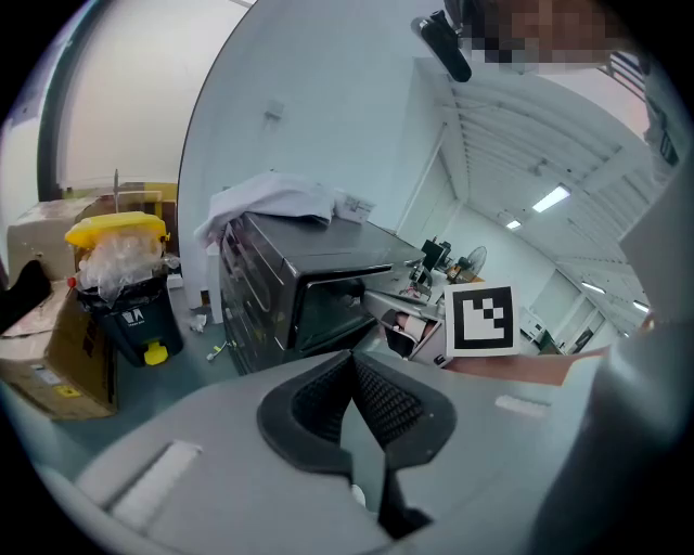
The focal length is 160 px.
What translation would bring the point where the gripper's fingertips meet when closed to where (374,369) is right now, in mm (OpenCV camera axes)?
(5, -5, -32)

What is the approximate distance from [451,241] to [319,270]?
6080 millimetres

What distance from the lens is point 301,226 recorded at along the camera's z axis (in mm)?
316

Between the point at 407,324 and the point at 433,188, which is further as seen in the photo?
the point at 433,188

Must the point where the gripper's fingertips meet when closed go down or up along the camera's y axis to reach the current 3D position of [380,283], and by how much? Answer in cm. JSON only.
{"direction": "up", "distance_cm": 3.9}

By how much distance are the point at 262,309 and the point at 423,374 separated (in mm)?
245

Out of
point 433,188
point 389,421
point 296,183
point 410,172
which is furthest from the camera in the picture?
point 433,188

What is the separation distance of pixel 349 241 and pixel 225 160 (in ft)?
2.540

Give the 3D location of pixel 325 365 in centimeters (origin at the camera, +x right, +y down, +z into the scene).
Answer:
(-1.3, 4.9, 8.1)

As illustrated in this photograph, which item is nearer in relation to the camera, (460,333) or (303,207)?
(460,333)

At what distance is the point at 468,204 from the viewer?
4.459m

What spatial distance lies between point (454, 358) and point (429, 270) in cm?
324.7

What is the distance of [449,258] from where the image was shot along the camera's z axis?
5.028 meters

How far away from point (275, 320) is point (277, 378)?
0.170 meters

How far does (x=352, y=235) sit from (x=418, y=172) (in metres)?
2.000

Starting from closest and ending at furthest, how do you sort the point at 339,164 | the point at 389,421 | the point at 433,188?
the point at 389,421 < the point at 339,164 < the point at 433,188

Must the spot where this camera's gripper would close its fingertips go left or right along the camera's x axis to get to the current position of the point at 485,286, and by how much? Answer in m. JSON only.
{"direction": "right", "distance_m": 0.110}

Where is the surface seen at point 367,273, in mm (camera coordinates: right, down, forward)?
(28, -3, 260)

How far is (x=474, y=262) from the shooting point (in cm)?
216.3

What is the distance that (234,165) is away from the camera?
61.0cm

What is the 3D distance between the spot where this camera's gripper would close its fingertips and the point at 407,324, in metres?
0.087

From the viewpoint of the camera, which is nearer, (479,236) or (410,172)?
(410,172)

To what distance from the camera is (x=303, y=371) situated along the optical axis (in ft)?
0.244

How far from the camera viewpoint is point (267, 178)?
0.309m

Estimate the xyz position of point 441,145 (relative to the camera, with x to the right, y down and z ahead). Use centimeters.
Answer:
(142.2, -200.4, 193.9)

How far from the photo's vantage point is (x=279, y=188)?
285 mm

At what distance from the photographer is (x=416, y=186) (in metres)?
1.914
